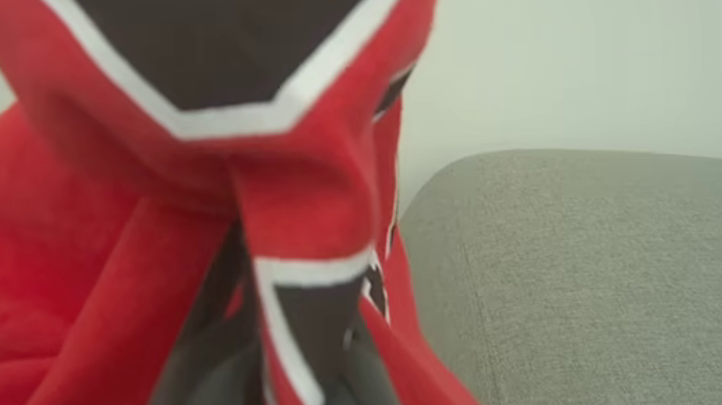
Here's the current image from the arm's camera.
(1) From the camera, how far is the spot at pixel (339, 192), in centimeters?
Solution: around 7cm
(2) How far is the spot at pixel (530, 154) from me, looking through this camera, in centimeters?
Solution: around 58cm
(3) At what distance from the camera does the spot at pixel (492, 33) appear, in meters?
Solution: around 0.60m
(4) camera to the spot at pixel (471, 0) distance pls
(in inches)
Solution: around 23in
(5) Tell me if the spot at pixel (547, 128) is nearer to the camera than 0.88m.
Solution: yep
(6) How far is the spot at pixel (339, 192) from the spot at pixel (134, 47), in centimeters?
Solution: around 3cm
